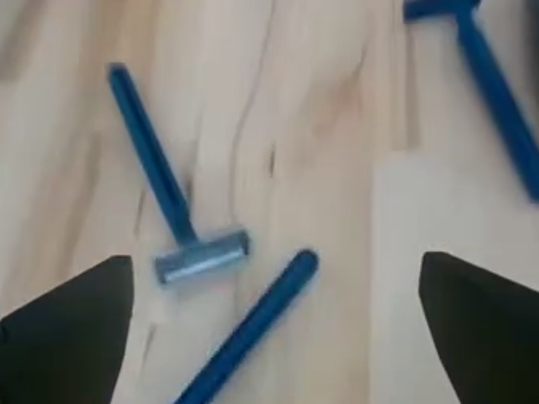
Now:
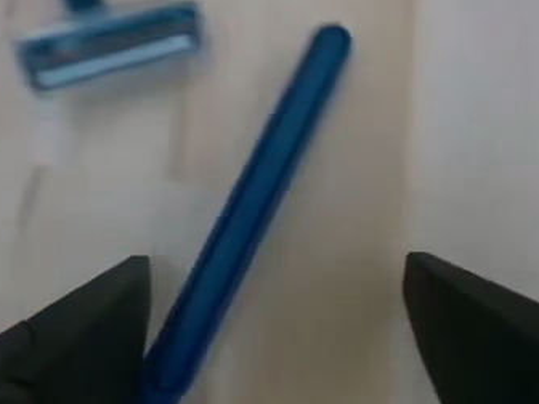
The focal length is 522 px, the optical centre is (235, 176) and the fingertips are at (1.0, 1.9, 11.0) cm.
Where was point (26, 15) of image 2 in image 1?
[147, 233]
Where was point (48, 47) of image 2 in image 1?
[168, 260]
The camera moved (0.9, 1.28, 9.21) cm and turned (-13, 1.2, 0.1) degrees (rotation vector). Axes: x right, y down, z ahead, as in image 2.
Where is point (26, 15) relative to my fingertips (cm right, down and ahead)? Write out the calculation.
Same point in image 1: (147, 233)
Lens distortion: small
Corrected for the turn = (147, 233) rotated by (13, -1.2, -0.1) degrees = (136, 114)
Disparity in x = 136 - 26 = 110 px
Pixels from centre = 136 - 235 = -99 px
Depth = (focal length × move right - pixels from centre × move ahead) / disparity = (522 × 0.9 - (-99) × 9.21) / 110 = (469.8 - (-911.79)) / 110 = 1381.59 / 110 = 12.6 cm
Right of the camera = (x - centre x) × depth / focal length = (26 - 235) × 12.6 / 522 = -5.0 cm
Down from the camera = (y - centre y) × depth / focal length = (15 - 176) × 12.6 / 522 = -3.9 cm
From the fingertips = (right, down, depth) - fingertips = (-5.0, -3.9, 12.6) - (1.0, 1.9, 11.0) = (-6.0, -5.8, 1.6) cm
Would the fingertips close on that exact spot? no
